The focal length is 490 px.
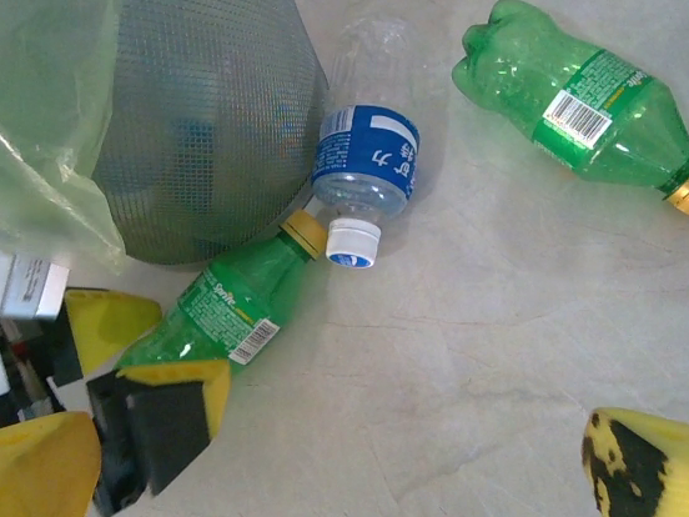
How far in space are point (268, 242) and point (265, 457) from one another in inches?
5.21

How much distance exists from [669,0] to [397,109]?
0.614 ft

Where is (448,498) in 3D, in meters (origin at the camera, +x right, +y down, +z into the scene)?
(0.056, 0.129, 0.265)

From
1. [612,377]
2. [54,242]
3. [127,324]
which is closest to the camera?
[54,242]

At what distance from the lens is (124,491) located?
8.66 inches

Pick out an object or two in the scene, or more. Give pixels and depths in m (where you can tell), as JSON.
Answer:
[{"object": "table", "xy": [463, 361], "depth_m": 0.286}, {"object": "clear bottle", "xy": [366, 167]}]

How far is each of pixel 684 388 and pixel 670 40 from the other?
0.707ft

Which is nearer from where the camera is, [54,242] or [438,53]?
[54,242]

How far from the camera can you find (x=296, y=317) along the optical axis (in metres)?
0.325

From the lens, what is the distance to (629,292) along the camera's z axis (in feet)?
0.890

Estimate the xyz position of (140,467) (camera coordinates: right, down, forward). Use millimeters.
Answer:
(-93, 95, 220)

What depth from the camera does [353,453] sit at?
0.940ft

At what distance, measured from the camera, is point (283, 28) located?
0.266m

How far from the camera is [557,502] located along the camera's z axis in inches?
9.84

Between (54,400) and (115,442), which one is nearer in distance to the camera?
(115,442)

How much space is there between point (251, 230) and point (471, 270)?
0.144 metres

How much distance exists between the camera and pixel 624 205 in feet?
0.942

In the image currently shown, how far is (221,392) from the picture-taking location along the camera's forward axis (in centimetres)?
25.0
